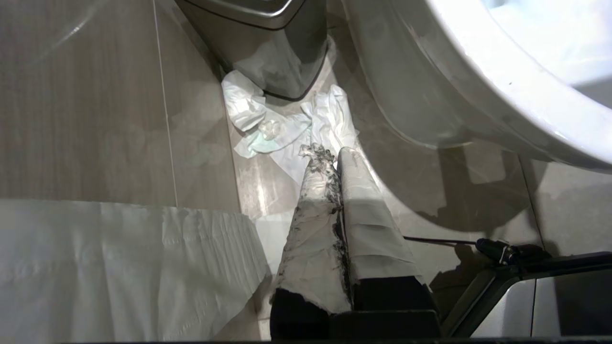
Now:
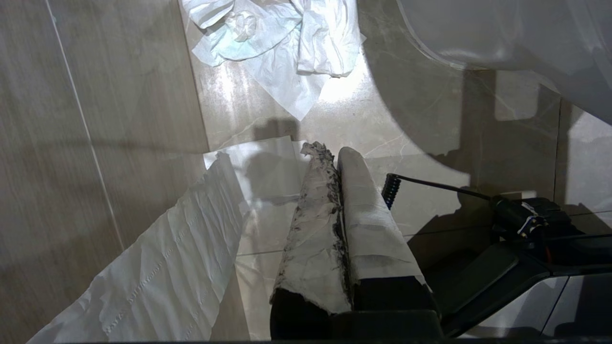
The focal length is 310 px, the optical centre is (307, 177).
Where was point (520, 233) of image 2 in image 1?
[501, 262]
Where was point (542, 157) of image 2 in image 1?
[522, 213]
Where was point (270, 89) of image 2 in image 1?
[290, 172]
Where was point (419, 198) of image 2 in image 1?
[421, 256]
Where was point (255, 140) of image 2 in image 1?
[279, 212]
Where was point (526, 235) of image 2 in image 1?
[506, 262]
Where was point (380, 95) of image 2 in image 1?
[375, 171]
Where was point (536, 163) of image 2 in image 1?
[518, 219]
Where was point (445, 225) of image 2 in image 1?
[450, 281]
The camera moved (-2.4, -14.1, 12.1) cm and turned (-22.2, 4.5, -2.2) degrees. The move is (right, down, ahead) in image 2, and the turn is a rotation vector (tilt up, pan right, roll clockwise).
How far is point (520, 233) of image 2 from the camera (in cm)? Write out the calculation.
In image 1: (501, 262)
Lens distortion: small
Corrected for the turn = (501, 262) rotated by (22.2, -4.5, 2.2) degrees = (462, 145)
Disparity in y = 145 - 233 = -88 px
Pixels from centre = 145 - 177 = -32 px
Depth = (focal length × move down - pixels from centre × move ahead) / disparity = (310 × (-14.1) - (-32) × 12.1) / (-88) = (-4371 - (-387.2)) / (-88) = -3983.8 / (-88) = 45.3 cm
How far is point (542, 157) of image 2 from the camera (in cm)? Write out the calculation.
In image 1: (522, 213)
Lens distortion: small
Corrected for the turn = (522, 213) rotated by (22.2, -4.5, 2.2) degrees = (493, 100)
Disparity in y = 100 - 157 = -57 px
Pixels from centre = 100 - 177 = -77 px
Depth = (focal length × move down - pixels from centre × move ahead) / disparity = (310 × (-14.1) - (-77) × 12.1) / (-57) = (-4371 - (-931.7)) / (-57) = -3439.3 / (-57) = 60.3 cm
